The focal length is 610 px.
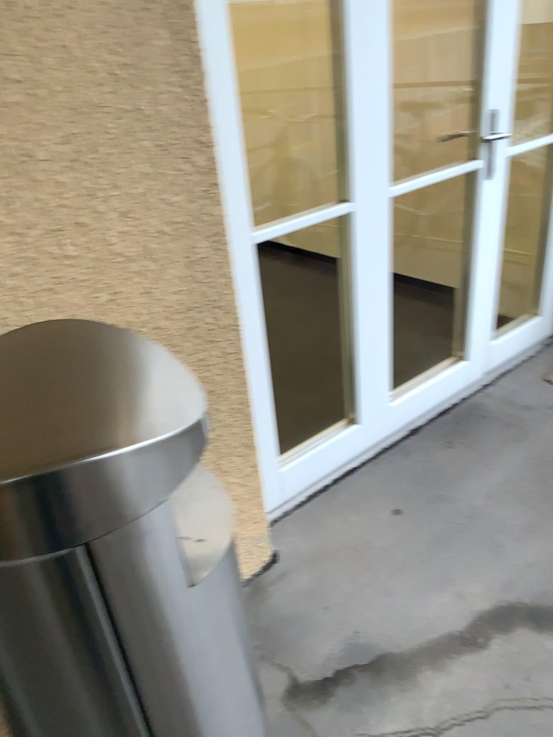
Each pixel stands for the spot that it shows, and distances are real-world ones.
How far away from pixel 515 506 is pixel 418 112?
7.22 ft

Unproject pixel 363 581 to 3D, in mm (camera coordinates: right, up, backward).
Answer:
(248, -626, -1731)

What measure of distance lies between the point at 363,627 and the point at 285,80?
133 inches

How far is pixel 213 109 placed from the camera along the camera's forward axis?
126 centimetres

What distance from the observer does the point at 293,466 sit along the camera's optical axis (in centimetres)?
198

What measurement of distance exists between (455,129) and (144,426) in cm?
289

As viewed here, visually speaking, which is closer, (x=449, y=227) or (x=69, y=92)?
(x=69, y=92)

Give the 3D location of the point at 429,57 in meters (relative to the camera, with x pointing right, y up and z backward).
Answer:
(0.77, 1.51, -3.05)

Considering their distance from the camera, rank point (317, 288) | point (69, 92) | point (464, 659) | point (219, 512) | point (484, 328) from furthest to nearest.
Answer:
1. point (317, 288)
2. point (484, 328)
3. point (464, 659)
4. point (69, 92)
5. point (219, 512)

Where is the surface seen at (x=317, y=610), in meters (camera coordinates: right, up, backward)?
(0.11, -0.68, -1.66)

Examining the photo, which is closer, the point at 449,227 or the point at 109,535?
the point at 109,535

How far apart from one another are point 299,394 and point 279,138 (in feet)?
7.25

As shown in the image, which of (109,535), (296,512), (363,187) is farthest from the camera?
(296,512)

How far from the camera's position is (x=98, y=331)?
0.88 meters

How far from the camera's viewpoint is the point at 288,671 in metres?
1.51

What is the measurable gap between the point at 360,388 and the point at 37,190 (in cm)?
129

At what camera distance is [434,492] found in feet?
6.64

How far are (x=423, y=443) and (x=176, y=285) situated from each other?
4.28 feet

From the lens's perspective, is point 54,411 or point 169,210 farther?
point 169,210

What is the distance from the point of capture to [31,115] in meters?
1.04

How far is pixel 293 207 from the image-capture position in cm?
420

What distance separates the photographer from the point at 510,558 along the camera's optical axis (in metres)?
1.75

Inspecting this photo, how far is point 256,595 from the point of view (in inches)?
68.1
